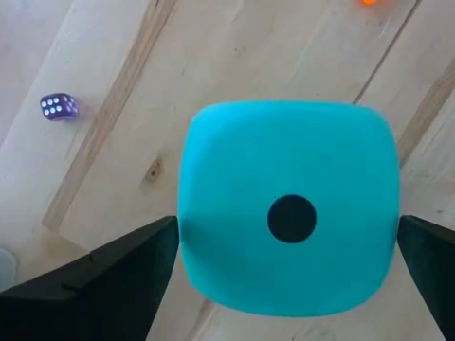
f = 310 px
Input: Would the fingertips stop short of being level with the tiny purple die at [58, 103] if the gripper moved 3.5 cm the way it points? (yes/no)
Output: yes
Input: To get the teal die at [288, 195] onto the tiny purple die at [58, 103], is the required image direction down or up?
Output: up
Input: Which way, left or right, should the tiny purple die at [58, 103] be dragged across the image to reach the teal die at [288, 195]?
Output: right
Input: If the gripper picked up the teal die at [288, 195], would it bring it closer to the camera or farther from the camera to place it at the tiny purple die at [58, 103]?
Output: farther
